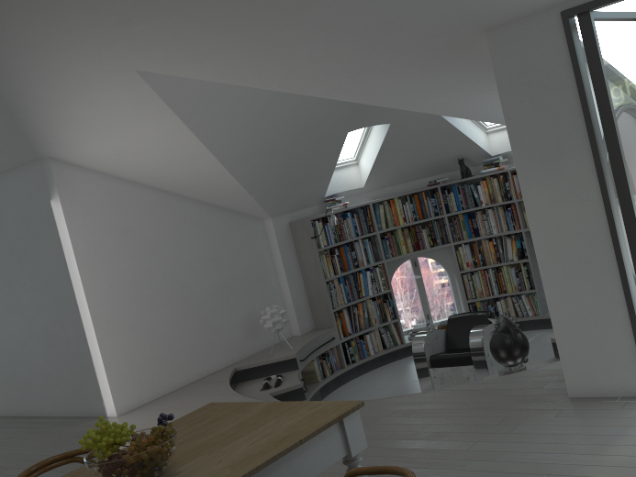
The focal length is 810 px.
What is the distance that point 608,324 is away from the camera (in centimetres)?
502

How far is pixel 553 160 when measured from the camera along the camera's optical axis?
16.5 feet

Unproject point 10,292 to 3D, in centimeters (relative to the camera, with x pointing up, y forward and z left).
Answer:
(-57, 890, 330)

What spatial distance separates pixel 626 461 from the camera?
4126 mm

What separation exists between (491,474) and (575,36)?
102 inches

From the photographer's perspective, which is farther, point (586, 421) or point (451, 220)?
point (451, 220)

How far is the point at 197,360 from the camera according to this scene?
890 centimetres

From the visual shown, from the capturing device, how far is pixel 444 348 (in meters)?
8.70

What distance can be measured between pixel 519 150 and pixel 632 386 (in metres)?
1.63

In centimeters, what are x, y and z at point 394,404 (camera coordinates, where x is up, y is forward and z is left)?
(-125, 612, -57)

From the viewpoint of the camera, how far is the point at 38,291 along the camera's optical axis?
8532 mm

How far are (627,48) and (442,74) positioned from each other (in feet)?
51.7

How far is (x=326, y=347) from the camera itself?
972 cm

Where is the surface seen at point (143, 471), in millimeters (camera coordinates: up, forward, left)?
(-858, 3038, 639)

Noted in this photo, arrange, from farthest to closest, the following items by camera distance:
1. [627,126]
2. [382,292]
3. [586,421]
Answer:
[627,126]
[382,292]
[586,421]

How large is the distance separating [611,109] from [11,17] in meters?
3.78

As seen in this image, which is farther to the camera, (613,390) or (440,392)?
(440,392)

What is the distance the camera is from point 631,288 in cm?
489

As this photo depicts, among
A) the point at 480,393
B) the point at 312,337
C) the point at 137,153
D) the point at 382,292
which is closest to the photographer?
the point at 480,393

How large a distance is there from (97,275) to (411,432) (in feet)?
13.1

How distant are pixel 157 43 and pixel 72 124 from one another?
1.87 m

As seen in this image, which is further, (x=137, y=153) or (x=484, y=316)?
(x=484, y=316)

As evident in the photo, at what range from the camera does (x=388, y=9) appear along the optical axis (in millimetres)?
4939
